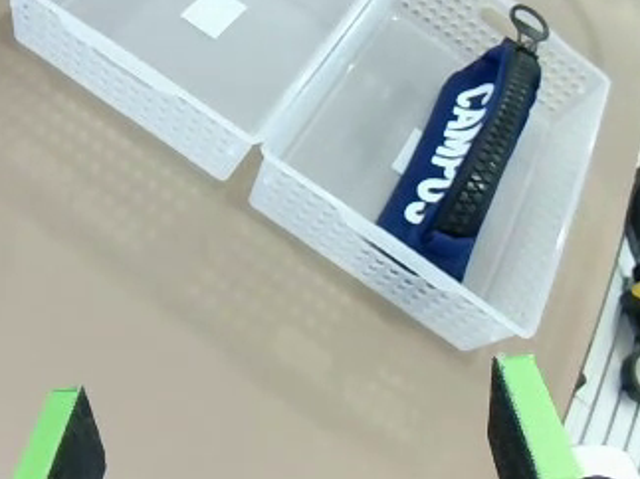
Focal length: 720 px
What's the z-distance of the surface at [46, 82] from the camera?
483 mm
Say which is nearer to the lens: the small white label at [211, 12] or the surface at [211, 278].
the surface at [211, 278]
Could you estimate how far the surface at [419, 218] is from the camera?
517 mm
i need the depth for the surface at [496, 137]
488 mm
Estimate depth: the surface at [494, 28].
614 mm
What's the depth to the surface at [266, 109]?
541 mm
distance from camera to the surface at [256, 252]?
490 mm
